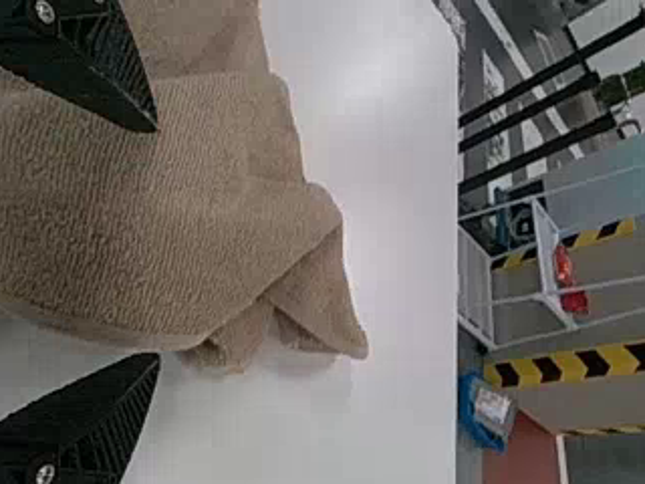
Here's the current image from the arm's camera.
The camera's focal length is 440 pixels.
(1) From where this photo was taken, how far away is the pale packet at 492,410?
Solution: 1.85 metres
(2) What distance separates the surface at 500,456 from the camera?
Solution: 2.01 metres
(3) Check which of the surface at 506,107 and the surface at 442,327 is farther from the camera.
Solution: the surface at 506,107
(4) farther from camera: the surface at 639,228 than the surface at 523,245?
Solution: no
